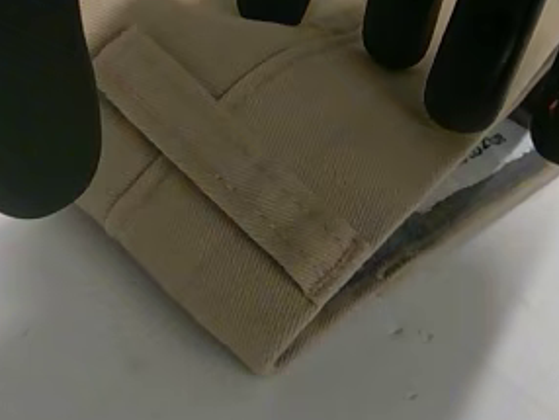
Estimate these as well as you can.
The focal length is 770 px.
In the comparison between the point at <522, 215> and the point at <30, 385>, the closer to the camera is the point at <30, 385>.
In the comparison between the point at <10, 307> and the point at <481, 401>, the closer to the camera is the point at <10, 307>.
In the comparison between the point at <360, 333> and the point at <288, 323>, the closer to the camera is the point at <288, 323>.
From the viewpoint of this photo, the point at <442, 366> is 6.2 in away.
